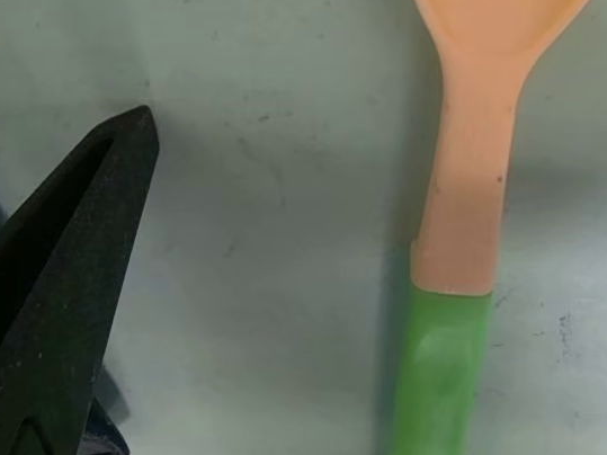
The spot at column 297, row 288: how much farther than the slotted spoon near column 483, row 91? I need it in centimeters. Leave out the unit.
3.2
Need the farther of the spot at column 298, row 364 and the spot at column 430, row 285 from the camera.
spot at column 298, row 364
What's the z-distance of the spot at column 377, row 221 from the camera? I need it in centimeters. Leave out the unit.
12.7
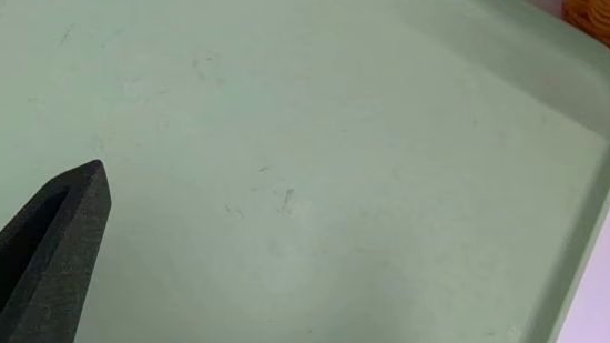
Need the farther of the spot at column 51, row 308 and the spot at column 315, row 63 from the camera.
spot at column 315, row 63
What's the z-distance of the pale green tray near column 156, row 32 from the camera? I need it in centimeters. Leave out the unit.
30.3
